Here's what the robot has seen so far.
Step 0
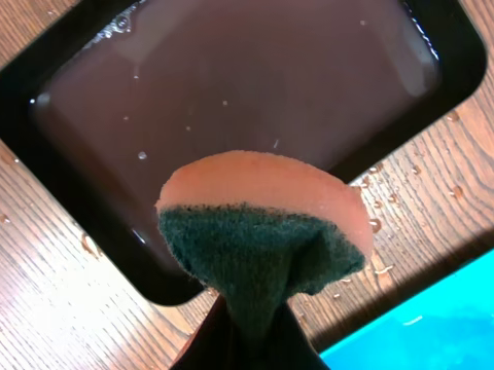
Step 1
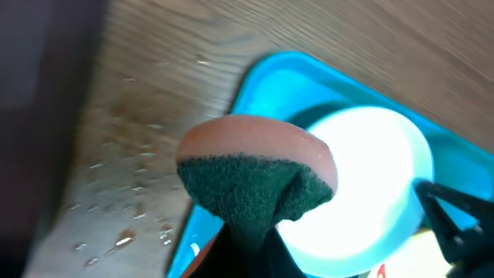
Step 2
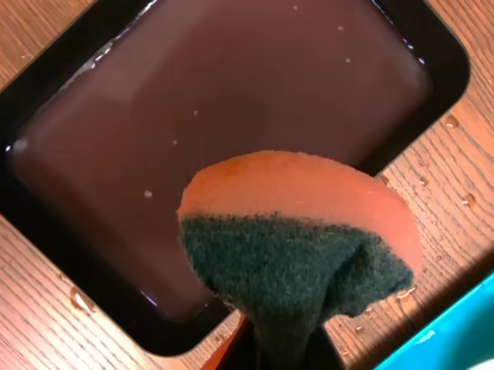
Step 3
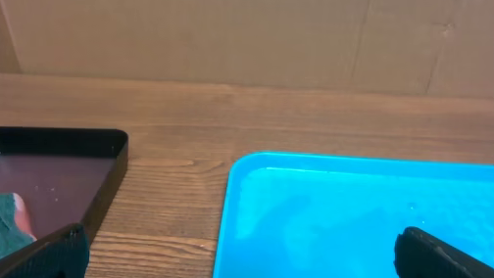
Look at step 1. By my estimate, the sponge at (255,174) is 7.6cm from the camera.
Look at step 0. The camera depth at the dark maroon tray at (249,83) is 23.7cm.
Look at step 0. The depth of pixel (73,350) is 27.9cm.
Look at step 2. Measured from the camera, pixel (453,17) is 26.3cm away.
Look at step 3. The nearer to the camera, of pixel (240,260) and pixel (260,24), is pixel (240,260).
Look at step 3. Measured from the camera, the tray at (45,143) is 38.4cm away.
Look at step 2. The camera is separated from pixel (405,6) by 23.7cm.
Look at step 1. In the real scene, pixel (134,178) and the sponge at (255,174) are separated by 19.4cm, point to point.
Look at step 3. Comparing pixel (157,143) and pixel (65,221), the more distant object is pixel (157,143).
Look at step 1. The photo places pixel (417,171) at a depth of 29.5cm.
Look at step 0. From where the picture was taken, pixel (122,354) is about 28.1cm away.
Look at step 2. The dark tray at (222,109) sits 26.7cm from the camera.
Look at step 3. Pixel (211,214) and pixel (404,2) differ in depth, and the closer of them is pixel (211,214).
